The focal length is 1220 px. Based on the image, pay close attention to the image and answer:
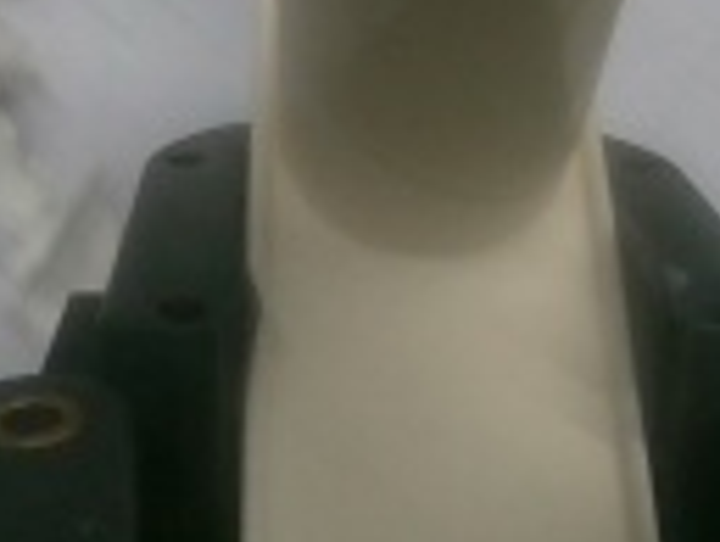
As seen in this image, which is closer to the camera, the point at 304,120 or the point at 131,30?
the point at 304,120

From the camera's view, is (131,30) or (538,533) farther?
(131,30)

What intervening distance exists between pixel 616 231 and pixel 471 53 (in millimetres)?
21

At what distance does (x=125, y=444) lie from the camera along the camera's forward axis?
71 mm

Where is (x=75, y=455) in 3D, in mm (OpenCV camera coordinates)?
(-16, 10, 70)

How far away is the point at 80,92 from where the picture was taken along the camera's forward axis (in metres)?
0.191

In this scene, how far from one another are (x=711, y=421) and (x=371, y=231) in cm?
2.8

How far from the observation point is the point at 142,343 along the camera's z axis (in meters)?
0.080

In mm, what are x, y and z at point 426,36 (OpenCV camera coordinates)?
(4, -16, 81)

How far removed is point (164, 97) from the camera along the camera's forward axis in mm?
194

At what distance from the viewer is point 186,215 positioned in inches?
3.70

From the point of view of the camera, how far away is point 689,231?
93 millimetres

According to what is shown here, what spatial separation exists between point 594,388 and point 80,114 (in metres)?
0.123

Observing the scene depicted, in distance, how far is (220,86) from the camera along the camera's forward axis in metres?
0.198

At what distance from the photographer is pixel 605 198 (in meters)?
0.097

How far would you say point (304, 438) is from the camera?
0.084 meters

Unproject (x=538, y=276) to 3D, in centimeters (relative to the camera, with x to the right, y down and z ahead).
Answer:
(1.3, 0.0, 9.2)

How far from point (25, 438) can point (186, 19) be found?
0.465ft
